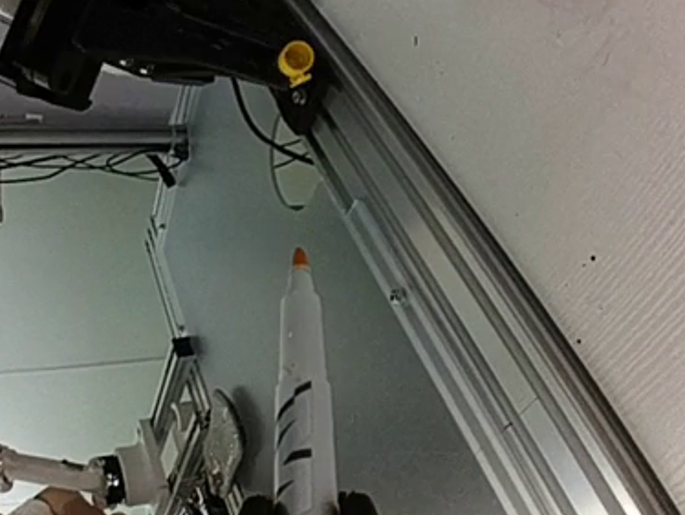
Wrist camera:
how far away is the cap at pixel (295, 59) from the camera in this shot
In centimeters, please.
I'd say 22.6 cm.
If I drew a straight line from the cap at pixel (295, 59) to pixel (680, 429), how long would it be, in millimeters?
Estimated: 247 mm.
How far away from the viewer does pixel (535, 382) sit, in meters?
0.346 m from the camera.
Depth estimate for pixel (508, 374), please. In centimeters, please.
Close to 35.9 cm.
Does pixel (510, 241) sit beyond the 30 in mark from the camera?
no
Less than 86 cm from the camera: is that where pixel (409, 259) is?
yes
